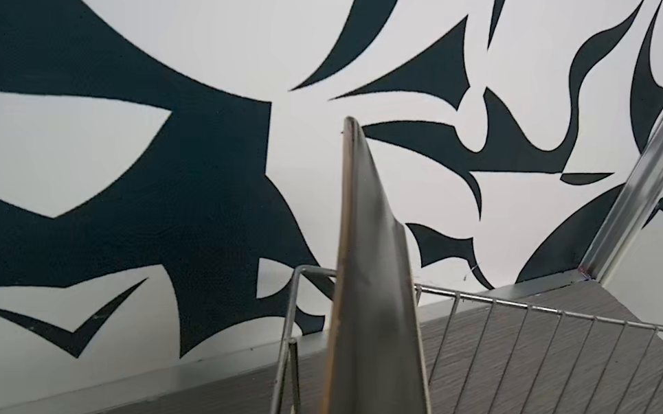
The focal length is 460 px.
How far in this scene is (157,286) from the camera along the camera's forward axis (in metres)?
0.331

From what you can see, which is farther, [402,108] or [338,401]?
[402,108]

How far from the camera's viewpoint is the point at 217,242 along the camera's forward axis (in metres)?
0.335

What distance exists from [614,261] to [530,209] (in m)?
0.206

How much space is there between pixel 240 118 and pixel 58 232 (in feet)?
0.383

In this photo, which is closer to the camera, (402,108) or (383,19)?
(383,19)

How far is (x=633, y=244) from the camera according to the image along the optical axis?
1.845 feet

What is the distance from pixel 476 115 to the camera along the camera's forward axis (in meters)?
0.382

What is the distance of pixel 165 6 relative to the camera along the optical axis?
26.0cm

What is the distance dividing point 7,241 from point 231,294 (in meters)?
0.133

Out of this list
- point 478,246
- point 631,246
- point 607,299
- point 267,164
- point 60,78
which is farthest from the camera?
point 631,246

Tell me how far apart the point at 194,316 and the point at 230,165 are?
0.114 metres

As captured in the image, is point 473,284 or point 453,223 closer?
point 453,223

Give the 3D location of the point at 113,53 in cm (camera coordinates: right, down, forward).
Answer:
(-10.3, -6.8, 26.1)

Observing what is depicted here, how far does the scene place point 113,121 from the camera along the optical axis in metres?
0.275

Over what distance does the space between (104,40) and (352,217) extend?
0.199 meters

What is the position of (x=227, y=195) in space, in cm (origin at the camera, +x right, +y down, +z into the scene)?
(-6.5, -0.5, 32.3)

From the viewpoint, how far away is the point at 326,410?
6.2 cm

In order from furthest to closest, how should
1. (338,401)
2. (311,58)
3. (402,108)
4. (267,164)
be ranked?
1. (402,108)
2. (267,164)
3. (311,58)
4. (338,401)

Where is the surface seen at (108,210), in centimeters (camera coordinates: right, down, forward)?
(-12.4, 0.5, 29.6)

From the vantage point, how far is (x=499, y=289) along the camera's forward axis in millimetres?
520

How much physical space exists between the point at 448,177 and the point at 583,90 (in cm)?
16.2

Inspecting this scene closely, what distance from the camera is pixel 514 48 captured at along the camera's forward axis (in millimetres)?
363
